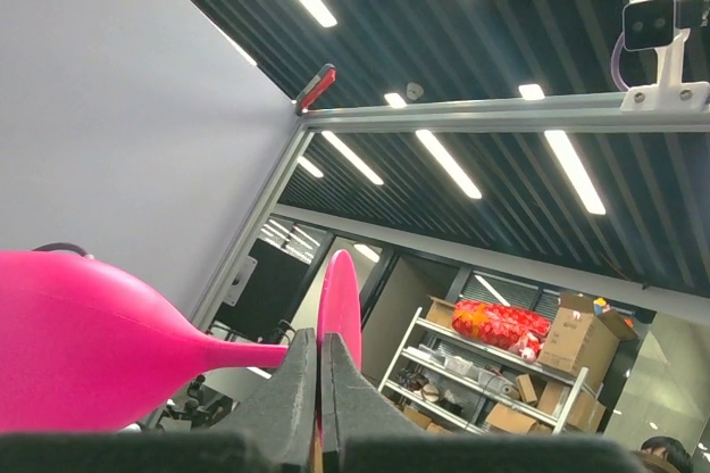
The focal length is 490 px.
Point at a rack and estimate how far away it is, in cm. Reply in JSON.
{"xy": [409, 353], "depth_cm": 458.3}
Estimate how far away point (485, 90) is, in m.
2.605
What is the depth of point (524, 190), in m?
3.637
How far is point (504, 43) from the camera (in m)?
2.241
